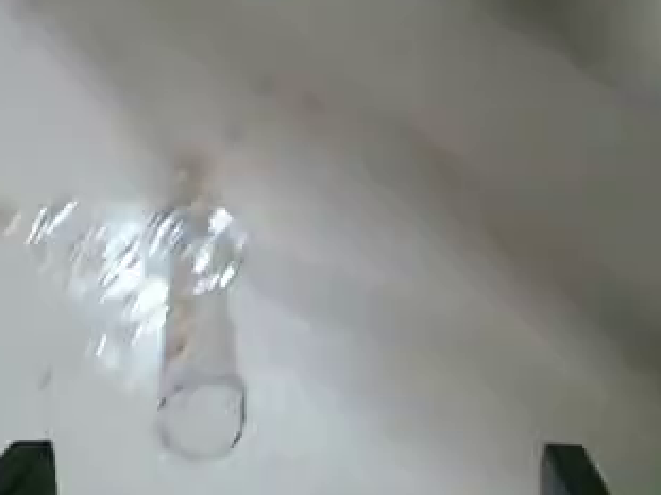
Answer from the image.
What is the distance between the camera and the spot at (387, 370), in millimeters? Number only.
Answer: 555
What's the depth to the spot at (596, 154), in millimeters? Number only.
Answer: 546
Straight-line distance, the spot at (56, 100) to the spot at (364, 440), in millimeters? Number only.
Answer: 295
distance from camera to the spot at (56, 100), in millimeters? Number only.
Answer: 476
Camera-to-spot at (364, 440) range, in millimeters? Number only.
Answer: 564
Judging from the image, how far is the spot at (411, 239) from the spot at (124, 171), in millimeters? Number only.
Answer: 185
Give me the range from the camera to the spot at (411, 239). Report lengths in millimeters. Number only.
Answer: 536
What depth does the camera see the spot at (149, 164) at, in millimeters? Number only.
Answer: 494
